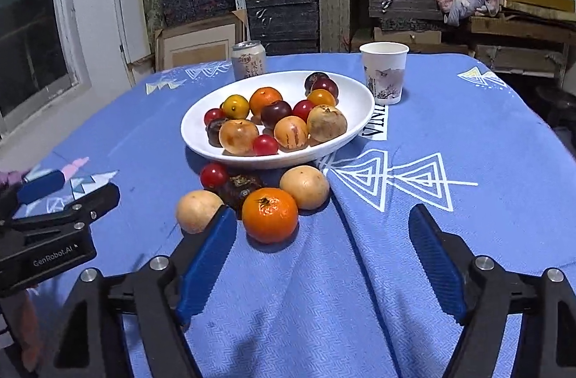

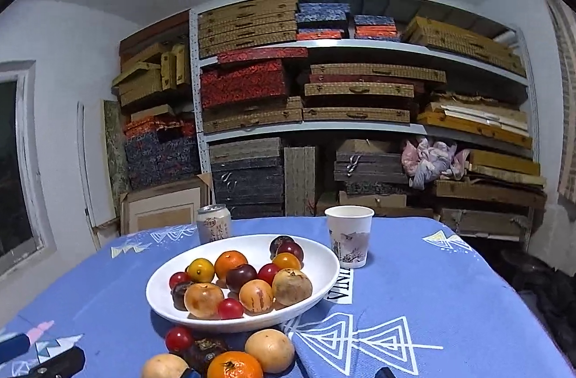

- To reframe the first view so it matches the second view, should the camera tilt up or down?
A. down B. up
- B
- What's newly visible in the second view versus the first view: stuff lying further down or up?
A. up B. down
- A
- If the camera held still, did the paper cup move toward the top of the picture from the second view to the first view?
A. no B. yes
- B
